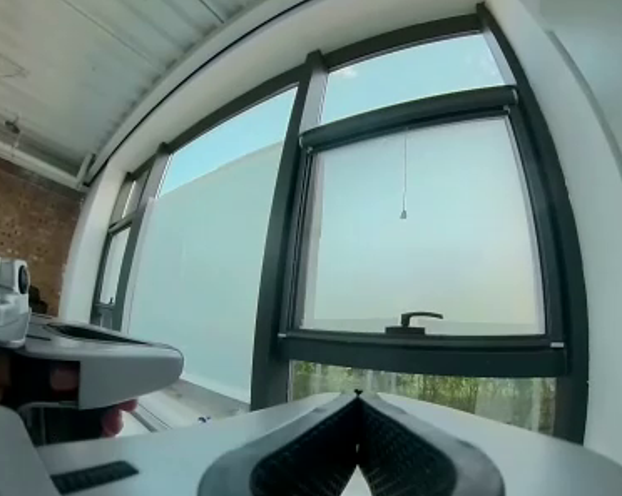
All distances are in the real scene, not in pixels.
**Question:** How far is it from point (164, 253) over to point (164, 304)?
**Answer:** ~35.2 centimeters

**Question:** What's the depth of point (176, 77) in this frame?
**Answer:** ~156.5 centimeters

**Question:** Of point (559, 403) and point (584, 359), which sits deeper in the scene?
**Answer:** point (559, 403)

**Question:** Tell me how far into the scene point (164, 253) sits, measured from the camera.
**Answer:** ~160.2 centimeters

